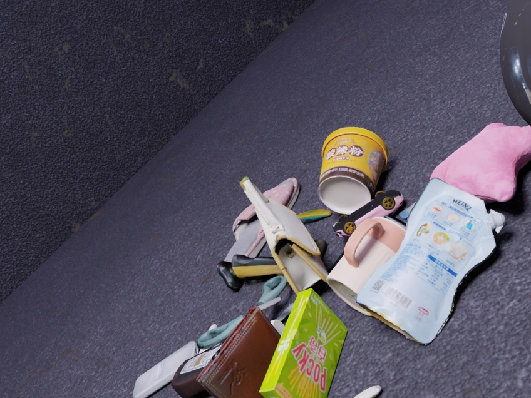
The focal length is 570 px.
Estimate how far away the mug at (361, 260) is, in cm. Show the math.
Opposite edges: (389, 217), (354, 309)
True size ≈ 12.7 cm
Size in the image = √((389 − 354)² + (309 − 217)²) = 98 px
Depth = focal length × true size / size in the image = 570 × 12.7 / 98 = 73.9 cm
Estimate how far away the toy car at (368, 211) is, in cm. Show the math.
Opposite edges: (333, 230), (401, 194)
True size ≈ 12.2 cm
Size in the image = √((401 − 333)² + (230 − 194)²) = 77 px
Depth = focal length × true size / size in the image = 570 × 12.2 / 77 = 90.3 cm
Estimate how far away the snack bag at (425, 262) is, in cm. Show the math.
Opposite edges: (473, 195), (389, 326)
True size ≈ 18.5 cm
Size in the image = √((473 − 389)² + (326 − 195)²) = 156 px
Depth = focal length × true size / size in the image = 570 × 18.5 / 156 = 67.6 cm
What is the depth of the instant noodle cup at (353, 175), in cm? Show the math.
Opposite edges: (349, 126), (349, 214)
True size ≈ 15.3 cm
Size in the image = 214 − 126 = 88 px
Depth = focal length × true size / size in the image = 570 × 15.3 / 88 = 99.1 cm
